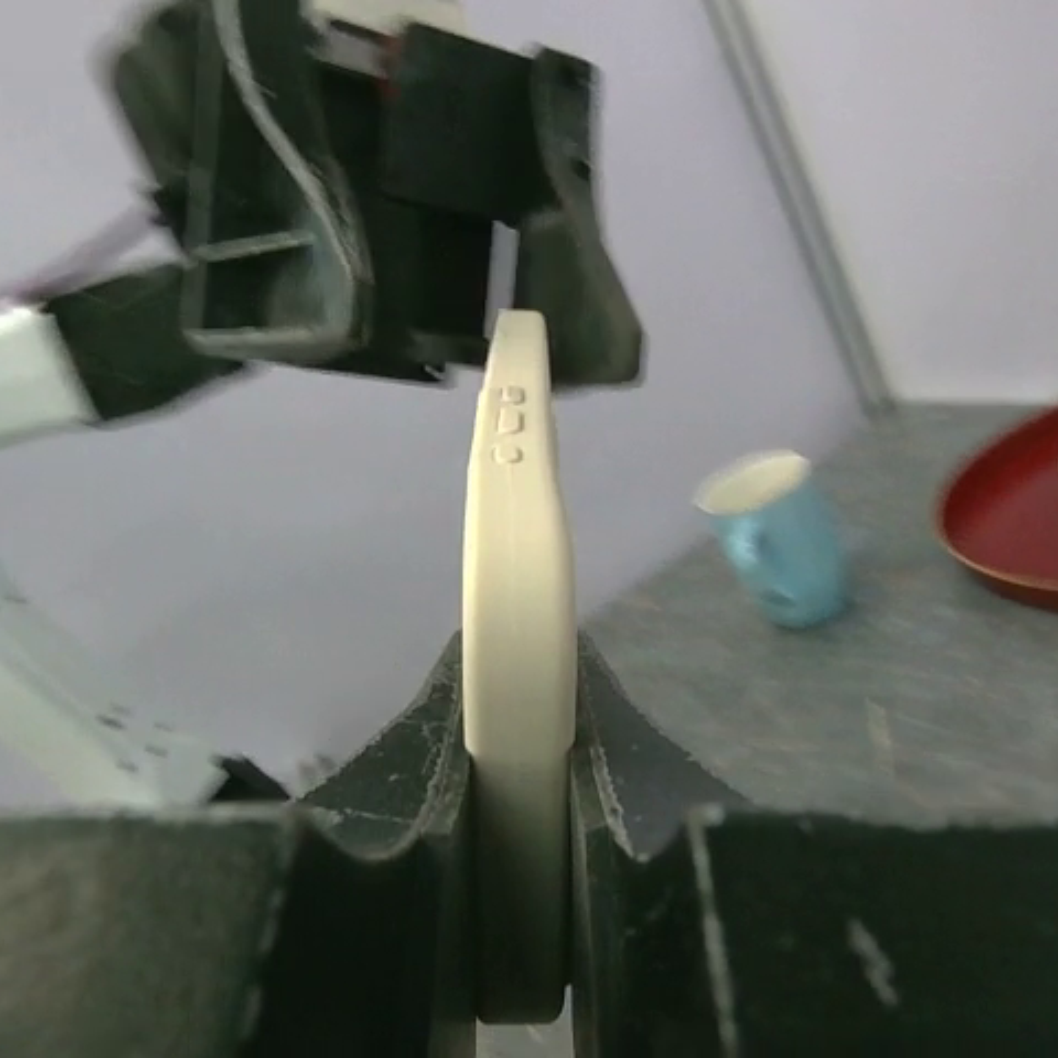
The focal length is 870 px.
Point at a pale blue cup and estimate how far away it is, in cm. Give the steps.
Position in the image: (770, 516)
Edges: (738, 459), (829, 618)
Size in pixels = √((829 - 738)² + (618 - 459)²) = 183 px
Actual size ≈ 13.5 cm
Depth = focal length × actual size / size in pixels = 870 × 13.5 / 183 = 64.2 cm
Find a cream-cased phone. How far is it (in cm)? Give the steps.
Position in the image: (521, 583)
Edges: (463, 666), (576, 666)
Size in pixels = 576 - 463 = 113 px
Actual size ≈ 1.2 cm
Depth = focal length × actual size / size in pixels = 870 × 1.2 / 113 = 9.2 cm
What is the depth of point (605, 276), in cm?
20.8
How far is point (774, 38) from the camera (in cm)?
84.5
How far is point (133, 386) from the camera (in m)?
0.340
